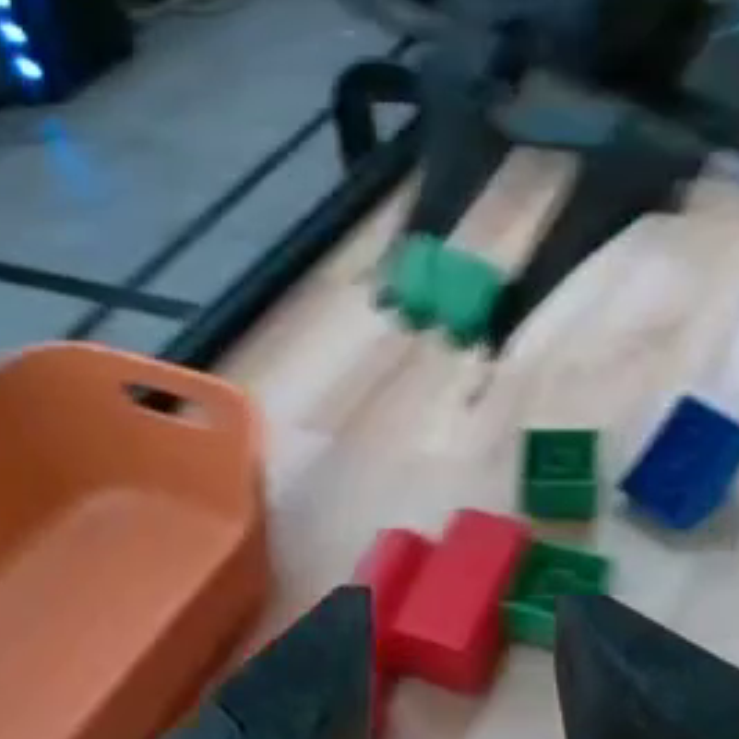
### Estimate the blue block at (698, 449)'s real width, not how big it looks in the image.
Probably around 3.5 cm.

